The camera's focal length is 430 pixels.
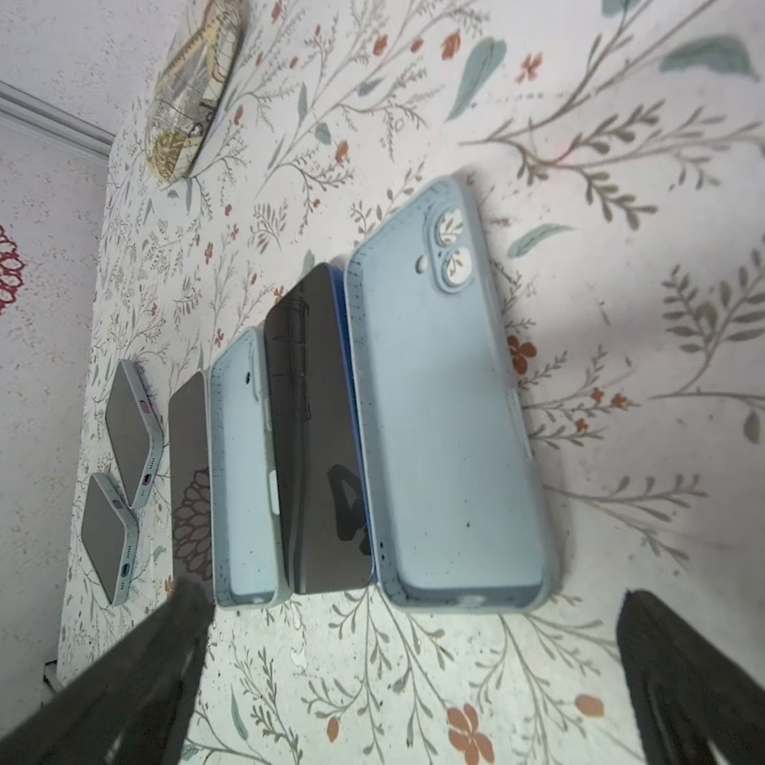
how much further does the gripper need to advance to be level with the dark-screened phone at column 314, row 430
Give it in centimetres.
11.7 cm
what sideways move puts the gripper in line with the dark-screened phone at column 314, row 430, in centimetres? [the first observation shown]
Left: 4.9 cm
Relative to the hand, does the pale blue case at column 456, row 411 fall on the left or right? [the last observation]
Right
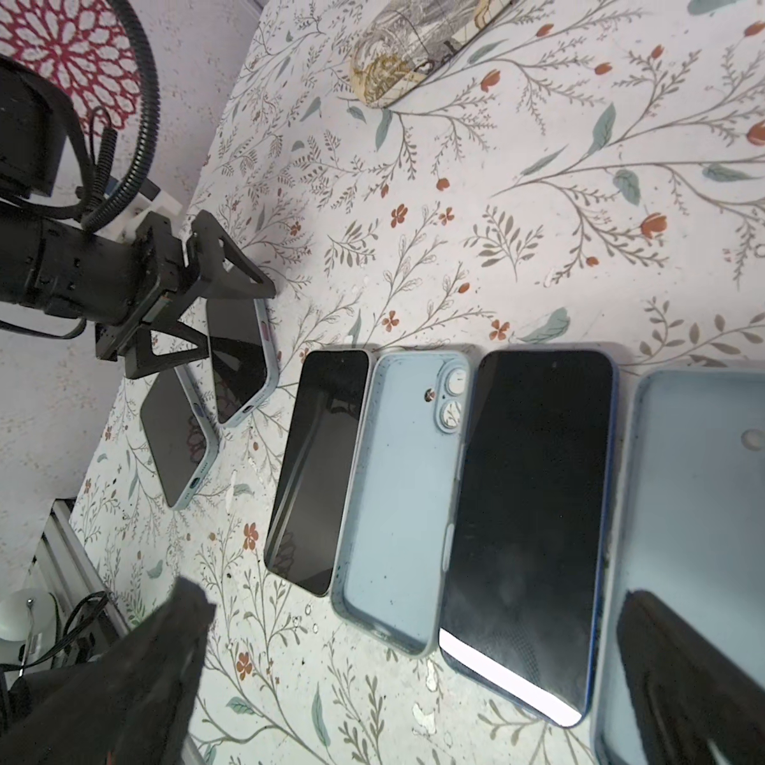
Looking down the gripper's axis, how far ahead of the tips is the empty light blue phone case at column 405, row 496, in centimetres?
12.7 cm
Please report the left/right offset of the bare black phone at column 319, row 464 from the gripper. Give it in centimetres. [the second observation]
Left: 6.2 cm
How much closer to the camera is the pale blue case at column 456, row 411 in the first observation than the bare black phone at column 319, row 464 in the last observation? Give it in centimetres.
12.0 cm
